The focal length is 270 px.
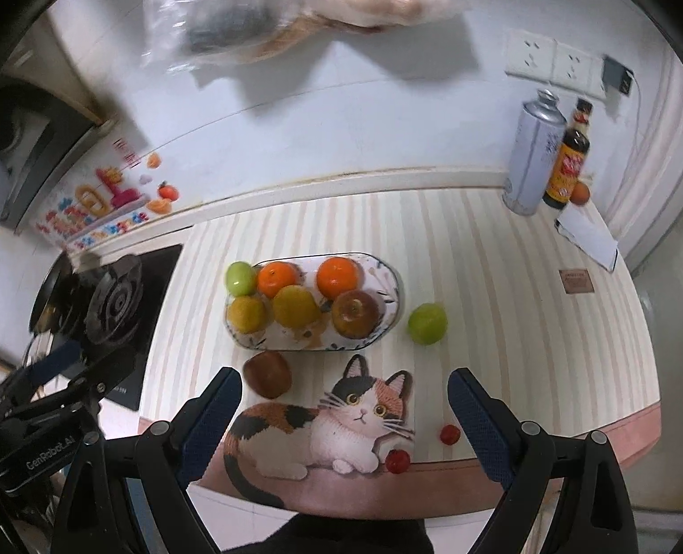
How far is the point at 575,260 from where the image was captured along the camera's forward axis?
0.373 m

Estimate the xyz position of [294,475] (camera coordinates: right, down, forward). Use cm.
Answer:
(-6.6, 26.9, 29.9)

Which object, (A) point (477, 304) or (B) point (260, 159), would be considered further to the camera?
(B) point (260, 159)

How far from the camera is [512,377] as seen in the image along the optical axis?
1.017 feet

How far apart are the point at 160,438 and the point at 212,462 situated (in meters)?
0.385

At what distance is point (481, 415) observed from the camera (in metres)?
0.075

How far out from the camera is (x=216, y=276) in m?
0.513

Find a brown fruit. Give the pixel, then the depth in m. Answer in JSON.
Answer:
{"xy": [268, 373], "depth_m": 0.332}

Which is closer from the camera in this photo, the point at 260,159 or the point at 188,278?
the point at 260,159

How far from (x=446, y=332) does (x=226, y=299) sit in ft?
1.249

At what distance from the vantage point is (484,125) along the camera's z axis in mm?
391

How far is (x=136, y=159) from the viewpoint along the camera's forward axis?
0.445 metres

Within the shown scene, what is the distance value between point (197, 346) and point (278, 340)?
0.174m

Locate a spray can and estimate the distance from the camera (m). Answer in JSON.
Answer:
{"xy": [534, 154], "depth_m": 0.333}

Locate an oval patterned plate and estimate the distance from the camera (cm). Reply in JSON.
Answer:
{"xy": [392, 277], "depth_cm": 39.7}

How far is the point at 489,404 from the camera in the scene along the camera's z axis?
0.075 meters

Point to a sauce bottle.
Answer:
[568, 156]

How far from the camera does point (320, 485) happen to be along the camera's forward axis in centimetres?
28.6

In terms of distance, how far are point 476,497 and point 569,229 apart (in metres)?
0.487

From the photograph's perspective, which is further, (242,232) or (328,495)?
(242,232)

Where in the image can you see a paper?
(587, 237)

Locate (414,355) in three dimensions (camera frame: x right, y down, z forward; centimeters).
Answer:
(10.1, 10.7, 36.1)
